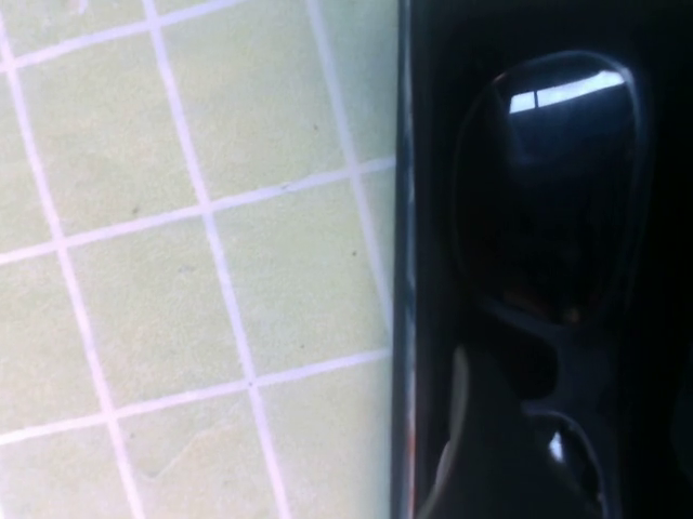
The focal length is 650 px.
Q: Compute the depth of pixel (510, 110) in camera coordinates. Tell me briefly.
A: 14.9 cm from the camera.
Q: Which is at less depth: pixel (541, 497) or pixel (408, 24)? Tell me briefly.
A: Pixel (541, 497).
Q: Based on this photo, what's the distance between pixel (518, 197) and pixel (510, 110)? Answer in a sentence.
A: I get 2.0 cm.
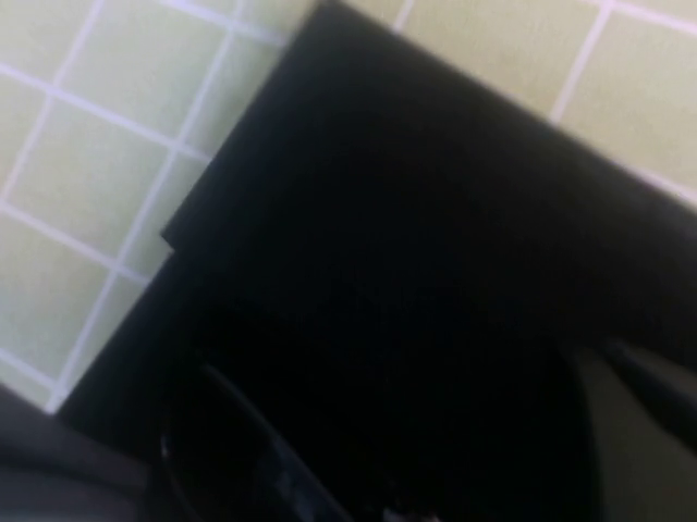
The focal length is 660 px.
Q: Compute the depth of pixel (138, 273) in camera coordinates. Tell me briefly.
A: 19.7 cm from the camera.
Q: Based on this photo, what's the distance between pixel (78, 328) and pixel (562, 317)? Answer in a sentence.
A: I get 13.8 cm.
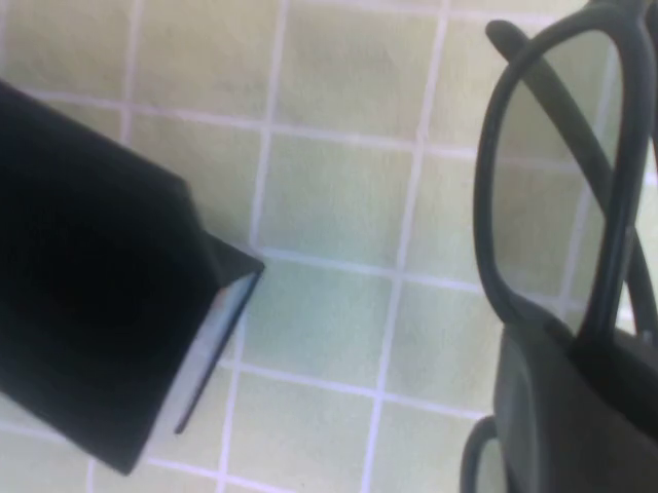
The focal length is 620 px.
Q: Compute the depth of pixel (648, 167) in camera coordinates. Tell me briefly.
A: 18.1 cm from the camera.
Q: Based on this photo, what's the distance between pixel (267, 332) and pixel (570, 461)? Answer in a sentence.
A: I get 14.9 cm.
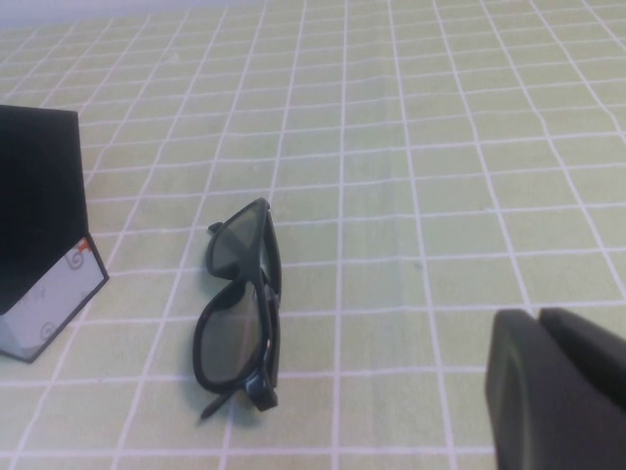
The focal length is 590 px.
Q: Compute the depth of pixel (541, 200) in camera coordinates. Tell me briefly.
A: 39.1 cm from the camera.
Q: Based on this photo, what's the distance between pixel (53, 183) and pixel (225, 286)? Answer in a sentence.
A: I get 11.2 cm.
